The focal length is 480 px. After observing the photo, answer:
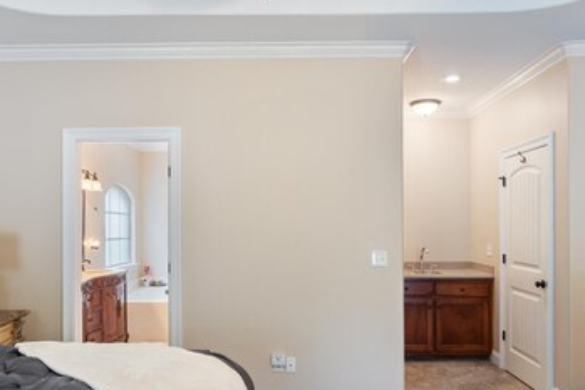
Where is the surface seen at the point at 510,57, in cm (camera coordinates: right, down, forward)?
(169, -106, 378)

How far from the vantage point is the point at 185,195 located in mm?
3554

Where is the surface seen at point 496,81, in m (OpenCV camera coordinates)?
(1.84, -1.01, 4.37)

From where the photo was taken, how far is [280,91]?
3593 millimetres

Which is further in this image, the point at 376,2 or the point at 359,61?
the point at 359,61

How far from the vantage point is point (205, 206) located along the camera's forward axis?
3.55m

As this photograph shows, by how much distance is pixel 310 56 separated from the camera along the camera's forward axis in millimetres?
3585

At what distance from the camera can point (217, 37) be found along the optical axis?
343cm

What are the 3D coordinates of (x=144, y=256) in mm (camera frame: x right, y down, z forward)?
(-2205, 940, 7215)

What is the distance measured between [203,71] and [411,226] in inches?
117

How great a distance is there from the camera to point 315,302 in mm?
3497

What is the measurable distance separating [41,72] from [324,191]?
2266 millimetres

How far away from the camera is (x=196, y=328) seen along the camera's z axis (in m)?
3.50

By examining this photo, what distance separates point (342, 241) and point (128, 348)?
174 centimetres

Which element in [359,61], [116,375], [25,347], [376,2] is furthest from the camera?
[359,61]

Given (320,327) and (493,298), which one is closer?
(320,327)

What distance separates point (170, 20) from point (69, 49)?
0.95 metres

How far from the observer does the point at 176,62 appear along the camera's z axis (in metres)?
3.61

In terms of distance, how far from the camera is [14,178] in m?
3.59

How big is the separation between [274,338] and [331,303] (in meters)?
0.49

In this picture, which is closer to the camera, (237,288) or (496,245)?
(237,288)

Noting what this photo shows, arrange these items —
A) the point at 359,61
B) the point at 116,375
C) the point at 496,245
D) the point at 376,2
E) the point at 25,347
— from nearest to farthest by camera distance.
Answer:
the point at 116,375, the point at 25,347, the point at 376,2, the point at 359,61, the point at 496,245

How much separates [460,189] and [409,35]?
98.8 inches
